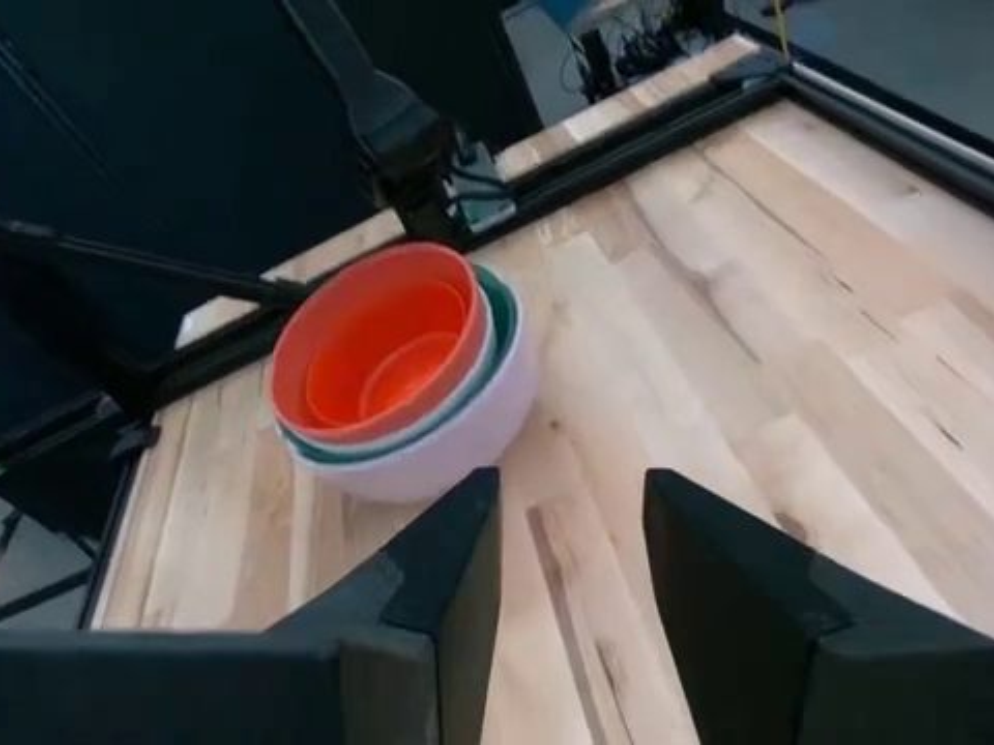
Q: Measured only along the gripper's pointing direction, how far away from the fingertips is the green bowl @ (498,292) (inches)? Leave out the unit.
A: 13.3
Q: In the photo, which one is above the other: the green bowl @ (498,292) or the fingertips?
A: the green bowl @ (498,292)
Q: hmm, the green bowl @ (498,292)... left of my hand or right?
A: left
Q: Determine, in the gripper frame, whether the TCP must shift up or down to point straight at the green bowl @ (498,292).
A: down
